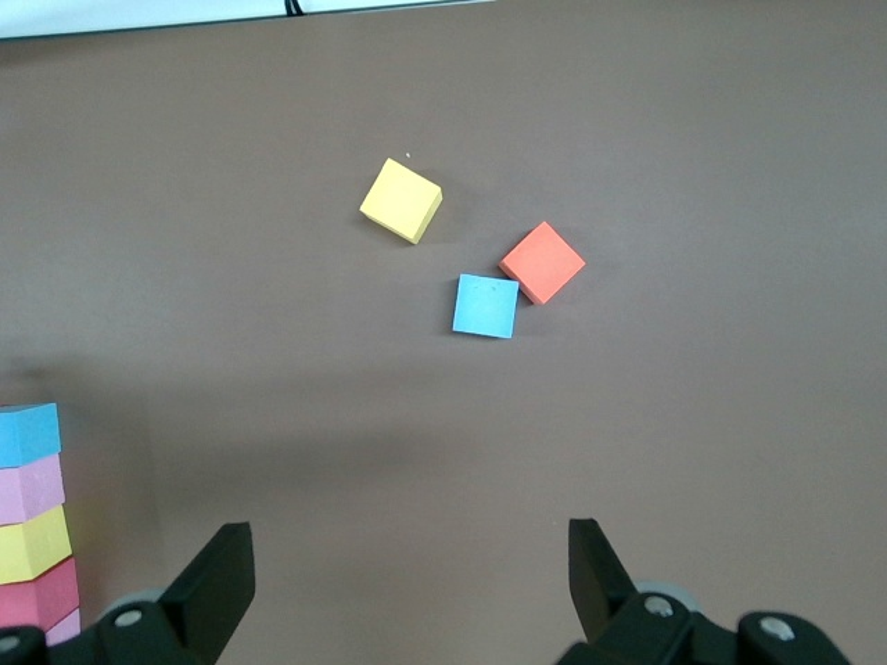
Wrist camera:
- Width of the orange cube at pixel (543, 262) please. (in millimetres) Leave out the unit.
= 63
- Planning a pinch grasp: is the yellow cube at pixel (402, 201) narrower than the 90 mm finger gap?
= yep
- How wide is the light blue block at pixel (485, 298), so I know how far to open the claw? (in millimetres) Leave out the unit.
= 61
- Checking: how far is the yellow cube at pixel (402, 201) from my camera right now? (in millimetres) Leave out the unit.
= 541
